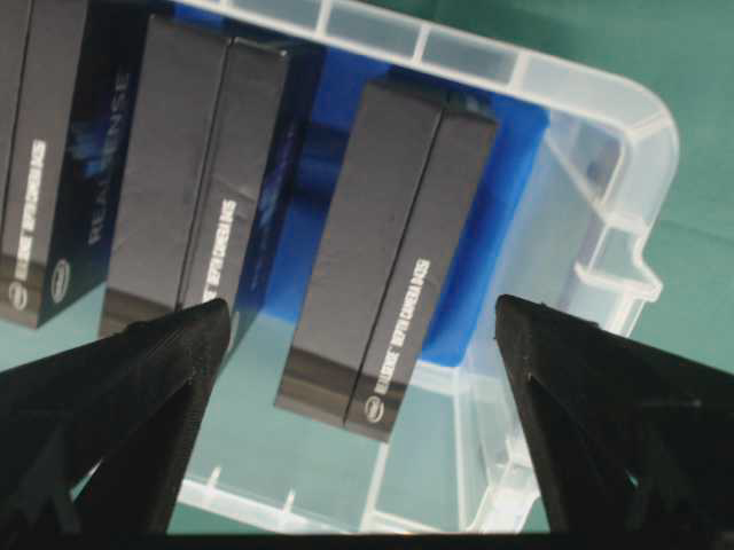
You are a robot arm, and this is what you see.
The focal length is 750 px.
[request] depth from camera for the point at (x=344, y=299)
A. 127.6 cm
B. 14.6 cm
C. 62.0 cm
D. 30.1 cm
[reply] D
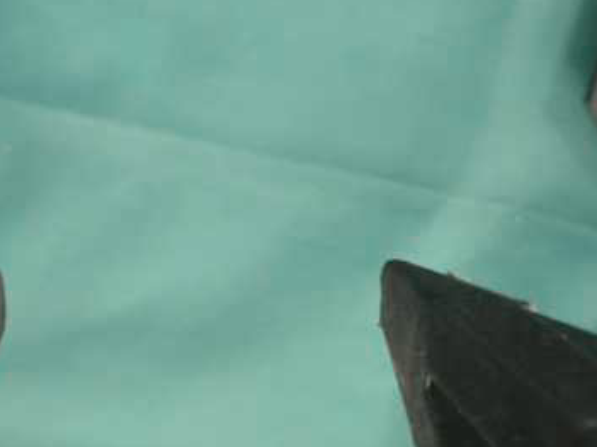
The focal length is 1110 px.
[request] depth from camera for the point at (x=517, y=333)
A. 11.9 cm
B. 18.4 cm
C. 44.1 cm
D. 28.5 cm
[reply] A
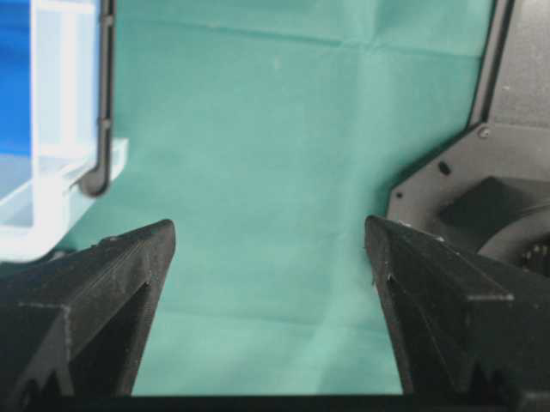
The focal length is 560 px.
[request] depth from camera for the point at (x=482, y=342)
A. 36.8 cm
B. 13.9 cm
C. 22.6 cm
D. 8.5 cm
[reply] D
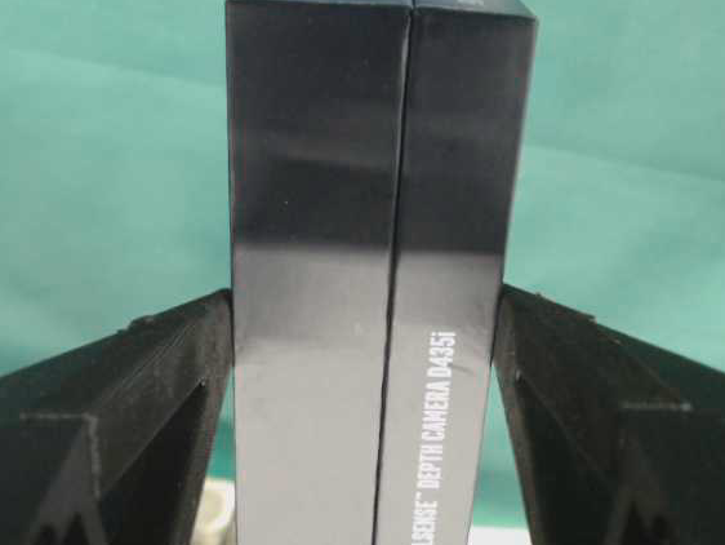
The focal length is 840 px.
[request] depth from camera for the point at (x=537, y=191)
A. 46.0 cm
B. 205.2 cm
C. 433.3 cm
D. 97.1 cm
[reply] A
